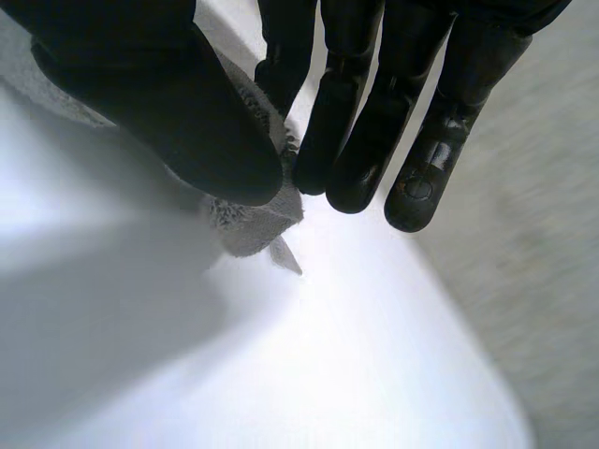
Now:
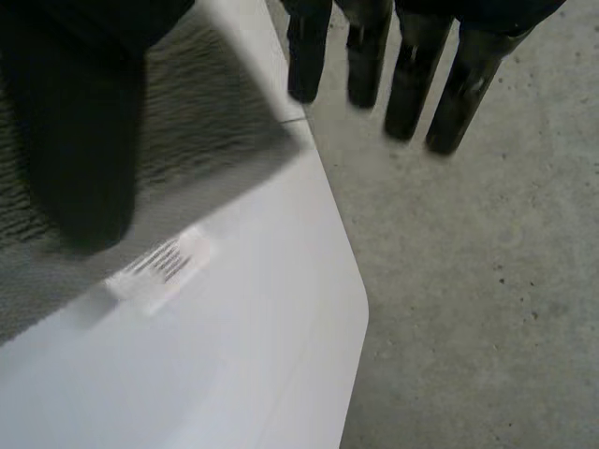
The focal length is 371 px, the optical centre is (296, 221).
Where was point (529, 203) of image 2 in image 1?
out of view
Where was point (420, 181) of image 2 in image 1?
[491, 303]
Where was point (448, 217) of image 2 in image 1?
[529, 331]
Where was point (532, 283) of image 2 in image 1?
out of view
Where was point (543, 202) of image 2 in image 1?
out of view
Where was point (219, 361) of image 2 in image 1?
out of view
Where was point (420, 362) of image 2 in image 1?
out of view
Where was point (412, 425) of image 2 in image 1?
out of view
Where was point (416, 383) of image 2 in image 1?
out of view
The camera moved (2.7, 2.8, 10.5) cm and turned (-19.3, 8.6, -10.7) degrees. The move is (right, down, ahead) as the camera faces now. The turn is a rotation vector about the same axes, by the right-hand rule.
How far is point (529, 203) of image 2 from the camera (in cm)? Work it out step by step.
Same point in image 1: out of view, so can't triangulate
Depth by eye ≈ 51.0 cm
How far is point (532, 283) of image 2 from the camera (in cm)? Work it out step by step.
Same point in image 1: out of view, so can't triangulate
Depth by eye ≈ 54.6 cm
